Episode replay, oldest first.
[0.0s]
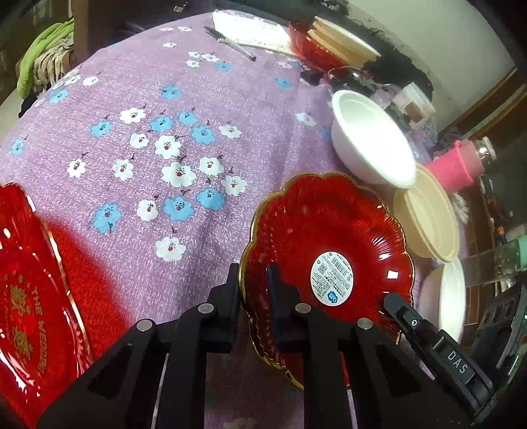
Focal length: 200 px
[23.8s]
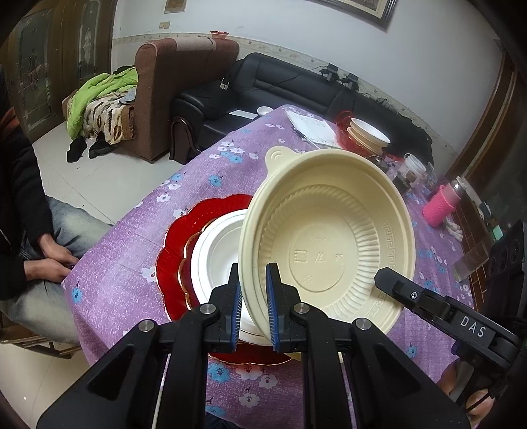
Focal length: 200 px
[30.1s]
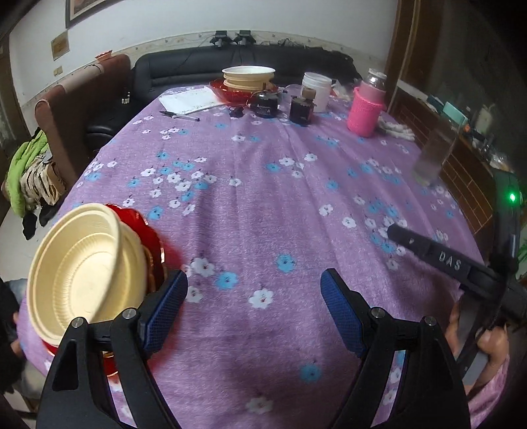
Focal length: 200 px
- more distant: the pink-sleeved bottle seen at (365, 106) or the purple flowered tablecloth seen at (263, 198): The pink-sleeved bottle
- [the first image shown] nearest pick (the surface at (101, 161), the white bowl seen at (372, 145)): The surface at (101, 161)
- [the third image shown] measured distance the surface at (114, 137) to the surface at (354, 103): 23.5 in
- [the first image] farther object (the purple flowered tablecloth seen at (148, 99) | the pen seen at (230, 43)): The pen
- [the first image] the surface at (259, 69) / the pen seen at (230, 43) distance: 3.3 in
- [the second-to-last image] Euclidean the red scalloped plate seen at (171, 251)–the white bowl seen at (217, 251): 1.9 in
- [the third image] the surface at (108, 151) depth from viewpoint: 13.4 in
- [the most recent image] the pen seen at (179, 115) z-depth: 17.3 in
